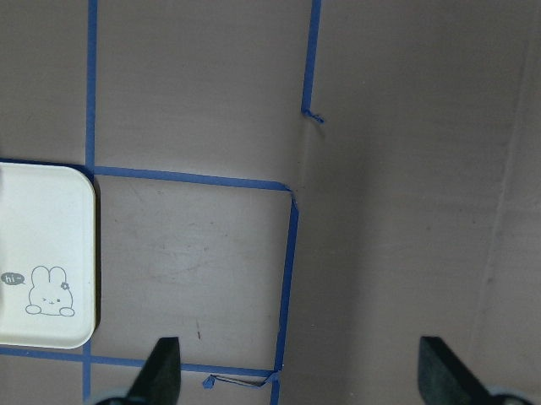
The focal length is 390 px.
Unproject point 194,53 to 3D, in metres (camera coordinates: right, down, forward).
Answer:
(-0.085, -0.165, 0.429)

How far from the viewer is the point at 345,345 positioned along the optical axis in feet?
1.601

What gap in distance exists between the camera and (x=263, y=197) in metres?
0.456

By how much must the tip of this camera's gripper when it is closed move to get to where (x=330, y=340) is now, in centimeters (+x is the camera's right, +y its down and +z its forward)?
(6.0, 11.2, 32.6)

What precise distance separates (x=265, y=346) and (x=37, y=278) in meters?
0.288

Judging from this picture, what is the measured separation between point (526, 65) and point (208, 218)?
0.396 meters

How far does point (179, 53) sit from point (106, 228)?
0.218 meters

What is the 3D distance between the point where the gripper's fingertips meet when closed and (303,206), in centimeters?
30.4

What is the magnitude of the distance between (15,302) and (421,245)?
495 mm

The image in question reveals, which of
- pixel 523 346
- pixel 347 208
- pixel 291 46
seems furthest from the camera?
pixel 523 346

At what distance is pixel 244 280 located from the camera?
0.473 m

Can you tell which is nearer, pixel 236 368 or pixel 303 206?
pixel 303 206

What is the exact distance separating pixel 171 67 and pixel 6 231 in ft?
0.902

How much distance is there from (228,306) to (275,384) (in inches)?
4.71

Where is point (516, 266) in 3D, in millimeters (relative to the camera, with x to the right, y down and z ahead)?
(293, 75, 471)

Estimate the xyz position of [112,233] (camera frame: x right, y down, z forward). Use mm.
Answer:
(-188, 34, 463)

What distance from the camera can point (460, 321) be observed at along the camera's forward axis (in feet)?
1.586

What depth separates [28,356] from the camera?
1.604 ft

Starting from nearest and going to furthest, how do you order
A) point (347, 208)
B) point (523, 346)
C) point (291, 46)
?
point (291, 46)
point (347, 208)
point (523, 346)

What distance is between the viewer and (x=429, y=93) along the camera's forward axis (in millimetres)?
437

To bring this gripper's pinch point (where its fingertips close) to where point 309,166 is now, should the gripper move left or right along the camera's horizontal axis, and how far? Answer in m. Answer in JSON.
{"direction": "right", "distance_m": 0.030}

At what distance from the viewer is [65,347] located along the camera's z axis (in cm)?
48.5

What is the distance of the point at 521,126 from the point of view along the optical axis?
1.455 ft

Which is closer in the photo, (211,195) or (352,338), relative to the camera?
(211,195)

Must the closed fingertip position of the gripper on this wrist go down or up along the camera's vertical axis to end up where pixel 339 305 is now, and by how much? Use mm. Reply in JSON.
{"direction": "down", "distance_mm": 66}

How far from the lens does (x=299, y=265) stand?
0.470 meters
